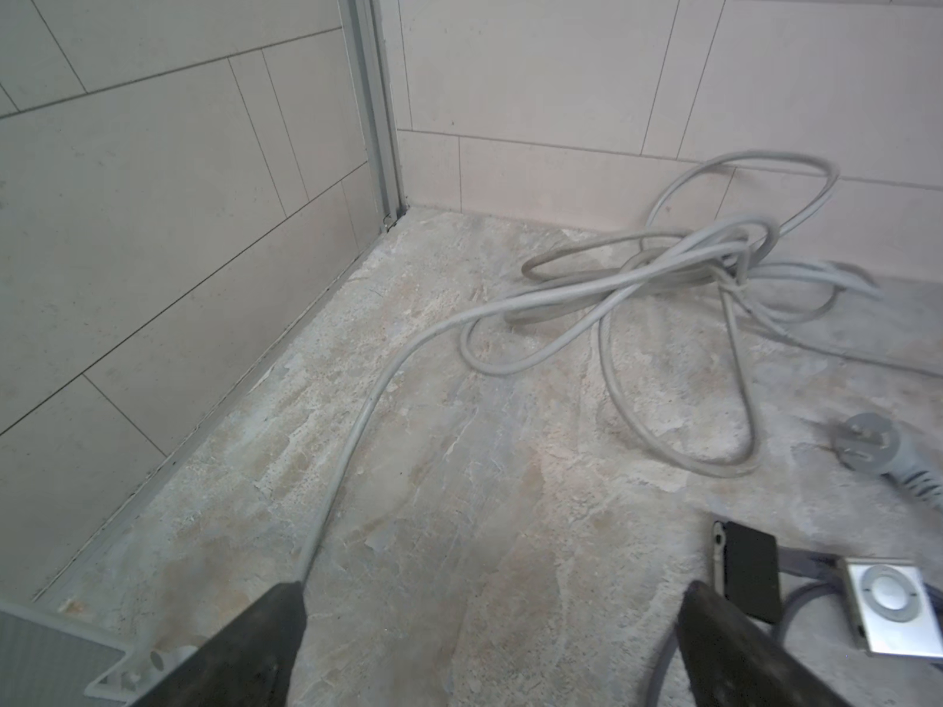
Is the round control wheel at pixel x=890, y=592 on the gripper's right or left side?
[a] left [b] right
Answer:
[b] right
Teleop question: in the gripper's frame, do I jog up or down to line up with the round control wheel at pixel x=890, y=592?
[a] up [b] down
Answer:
[b] down
